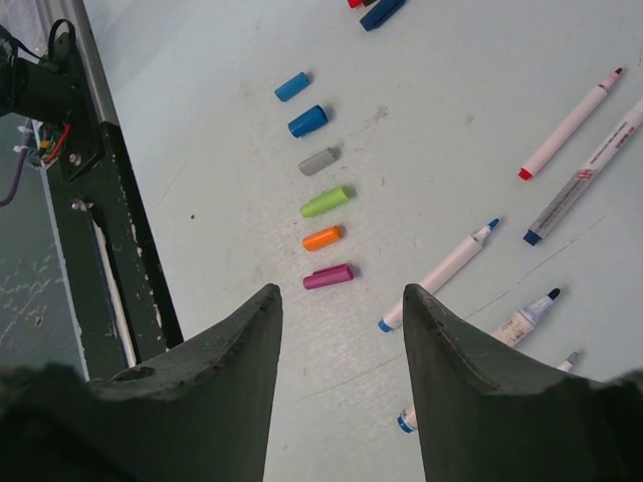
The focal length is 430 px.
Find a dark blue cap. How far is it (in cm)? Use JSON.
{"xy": [311, 119], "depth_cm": 35.8}
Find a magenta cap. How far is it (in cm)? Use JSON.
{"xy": [335, 275], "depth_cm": 33.5}
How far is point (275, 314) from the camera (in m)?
0.13
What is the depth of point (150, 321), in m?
0.43
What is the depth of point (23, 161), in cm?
57.2
